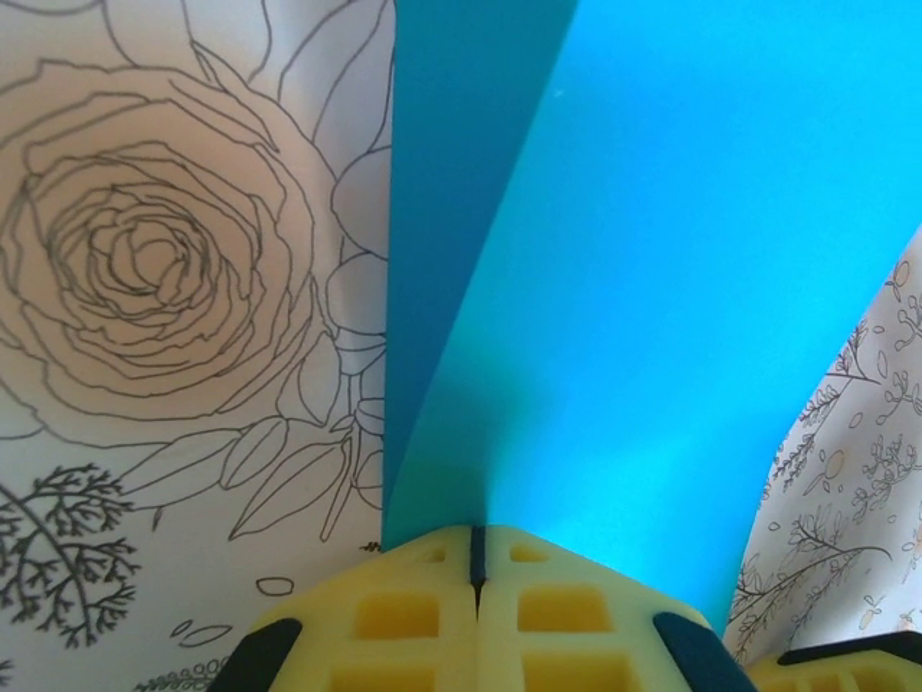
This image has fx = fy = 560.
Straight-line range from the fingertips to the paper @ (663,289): 2 in.
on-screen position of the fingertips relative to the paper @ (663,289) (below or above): Below.
